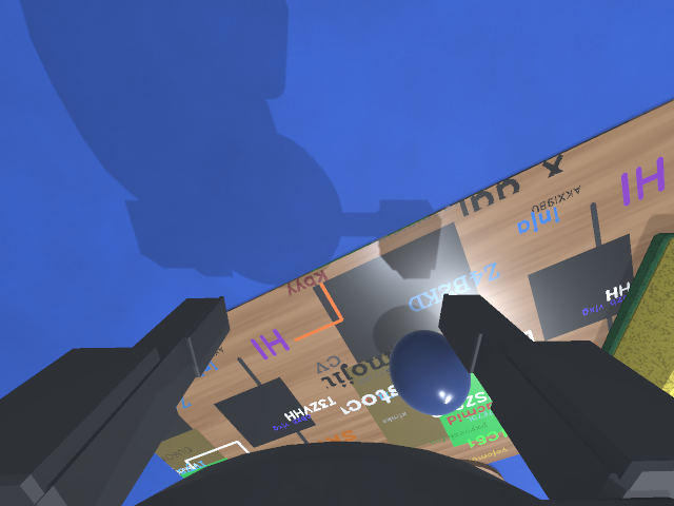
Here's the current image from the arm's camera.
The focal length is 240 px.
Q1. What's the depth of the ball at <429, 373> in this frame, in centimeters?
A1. About 11.4 cm.

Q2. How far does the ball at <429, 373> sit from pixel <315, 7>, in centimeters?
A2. I'd say 17.1 cm.

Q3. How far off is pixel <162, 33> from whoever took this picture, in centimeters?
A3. Depth: 10.2 cm.

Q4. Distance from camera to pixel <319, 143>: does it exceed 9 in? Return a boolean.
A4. false

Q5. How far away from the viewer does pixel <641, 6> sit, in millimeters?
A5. Approximately 100 mm.

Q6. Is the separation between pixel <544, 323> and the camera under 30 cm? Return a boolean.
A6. true

